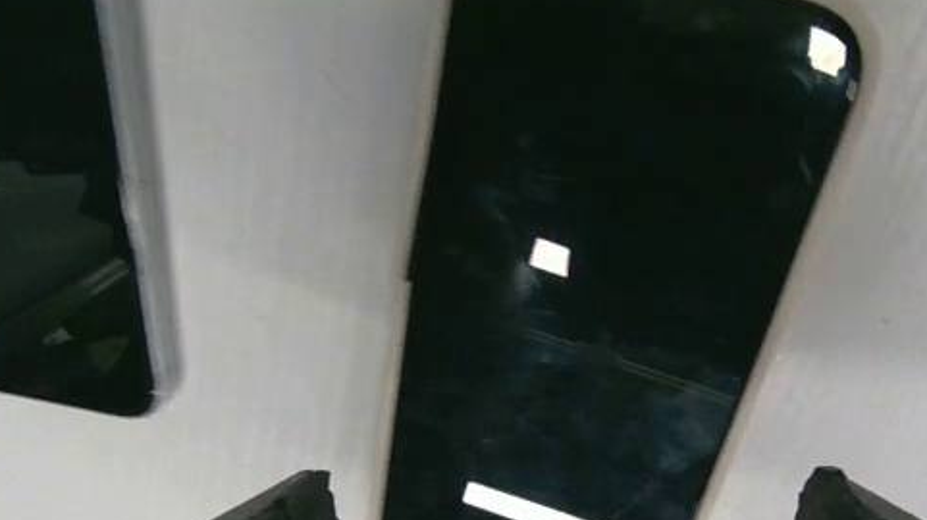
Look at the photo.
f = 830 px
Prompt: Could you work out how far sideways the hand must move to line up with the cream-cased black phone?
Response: right by 9 millimeters

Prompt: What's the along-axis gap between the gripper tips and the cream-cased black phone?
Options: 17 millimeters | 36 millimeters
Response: 36 millimeters

